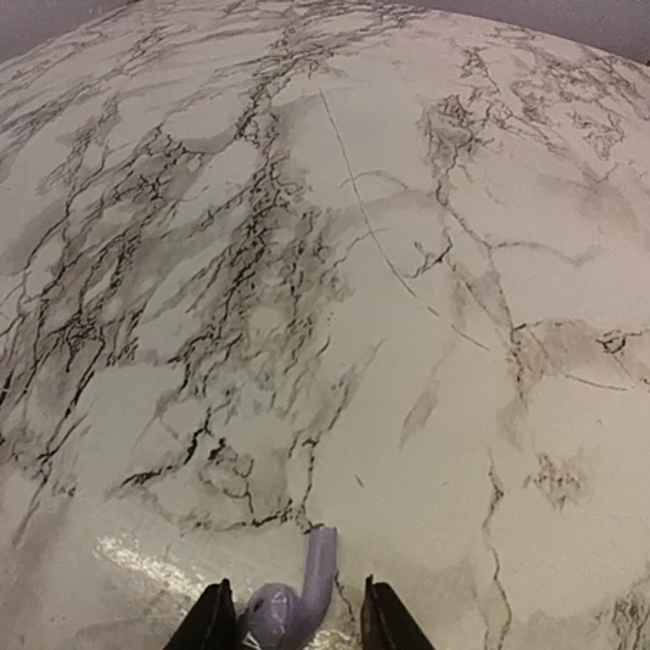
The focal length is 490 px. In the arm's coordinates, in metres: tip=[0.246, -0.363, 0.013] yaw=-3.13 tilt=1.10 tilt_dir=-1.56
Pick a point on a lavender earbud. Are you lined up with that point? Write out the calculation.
Lavender earbud: pixel (280, 620)
Where the gripper would land if lowered vertically: (299, 608)
Gap right in the picture ≈ -0.004 m
Gap up in the picture ≈ -0.003 m
Picture right, in the arm's axes = (cos(yaw), sin(yaw)) = (cos(-3.13), sin(-3.13)) = (-1.000, -0.012)
Picture up, in the arm's axes = (-sin(yaw), cos(yaw)) = (0.012, -1.000)
Move = gap right × picture right + gap up × picture up = -0.004 × (-1.000, -0.012) + (-0.003) × (0.012, -1.000) = (0.004, 0.003) m
Goal = tip + move = (0.246, -0.363) + (0.004, 0.003) = (0.250, -0.360) m
Distance to move = √(0.004² + 0.003²) = 0.005 m
Lined up (within 0.02 m)? 0.005 < 0.02, so yes
